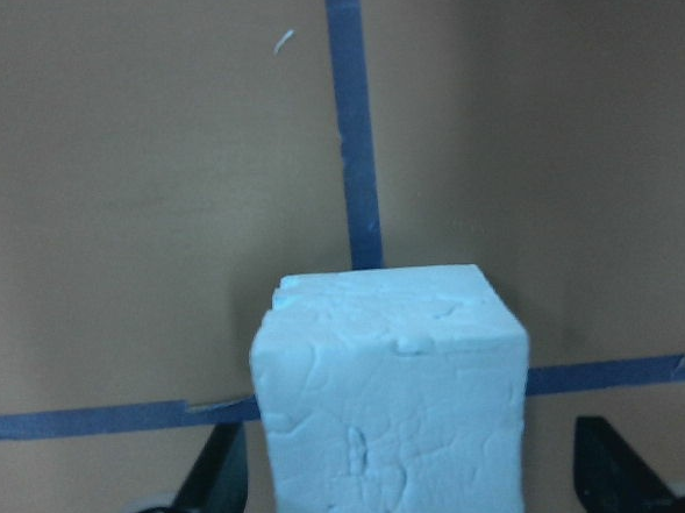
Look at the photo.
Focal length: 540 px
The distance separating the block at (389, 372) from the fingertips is 5.5cm.
